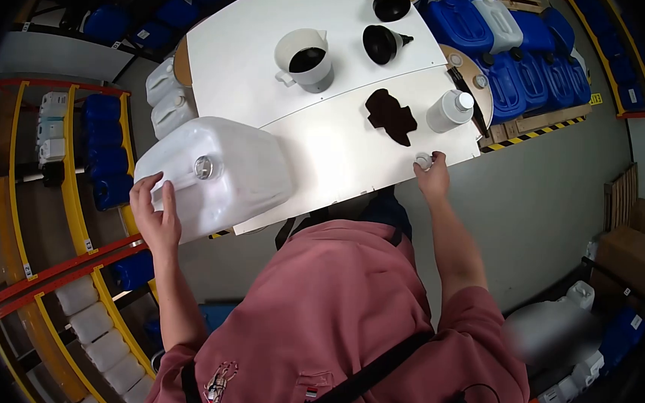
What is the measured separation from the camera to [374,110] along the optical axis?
64.9 cm

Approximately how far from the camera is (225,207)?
37.4 centimetres

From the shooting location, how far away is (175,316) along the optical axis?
0.978 ft

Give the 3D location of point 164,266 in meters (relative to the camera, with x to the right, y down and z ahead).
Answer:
(-0.255, 0.104, 0.300)

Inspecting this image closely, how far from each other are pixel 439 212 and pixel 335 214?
0.950 m

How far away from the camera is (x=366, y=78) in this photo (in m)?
0.649

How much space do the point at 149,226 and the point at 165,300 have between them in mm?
130

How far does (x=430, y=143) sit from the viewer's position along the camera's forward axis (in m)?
0.646

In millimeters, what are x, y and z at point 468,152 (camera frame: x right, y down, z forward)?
(467, -158, 626)

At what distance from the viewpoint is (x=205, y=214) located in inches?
14.42

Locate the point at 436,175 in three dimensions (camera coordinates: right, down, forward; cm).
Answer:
(27.7, -6.3, 51.7)

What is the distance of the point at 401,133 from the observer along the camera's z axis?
0.651 meters

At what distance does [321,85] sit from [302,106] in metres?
0.092

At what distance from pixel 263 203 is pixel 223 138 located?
0.171m

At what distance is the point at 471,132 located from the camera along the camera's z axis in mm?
622

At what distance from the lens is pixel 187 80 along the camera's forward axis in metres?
0.771
